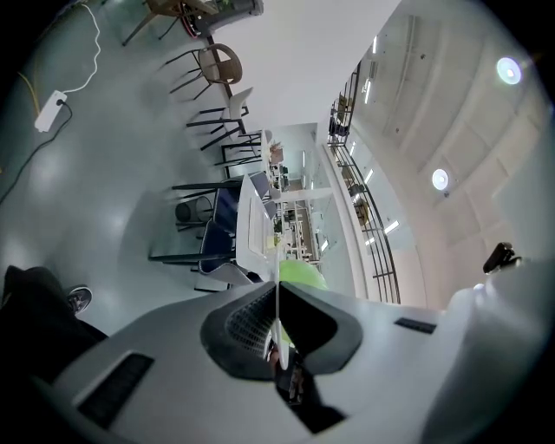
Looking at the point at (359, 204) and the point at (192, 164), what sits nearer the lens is the point at (192, 164).
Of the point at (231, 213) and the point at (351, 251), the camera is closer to the point at (231, 213).
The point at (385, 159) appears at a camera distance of 435 centimeters.
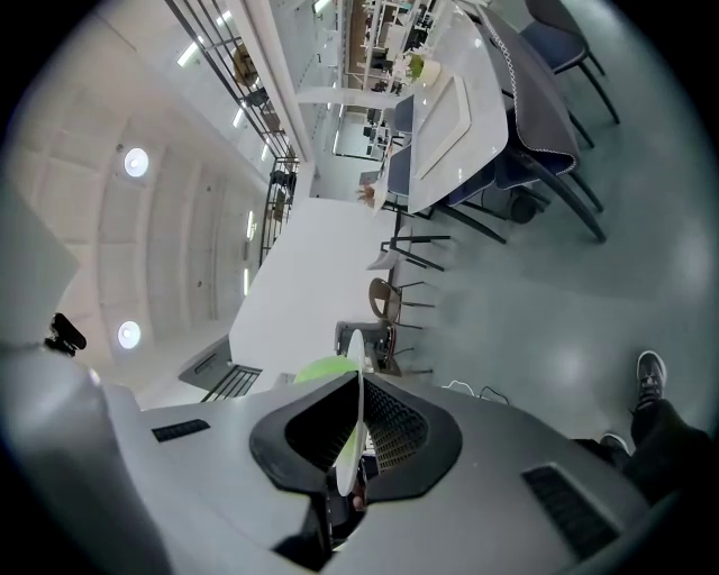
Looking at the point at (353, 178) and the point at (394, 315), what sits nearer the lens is the point at (394, 315).
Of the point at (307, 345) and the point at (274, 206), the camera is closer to the point at (307, 345).
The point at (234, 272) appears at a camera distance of 610 centimeters.
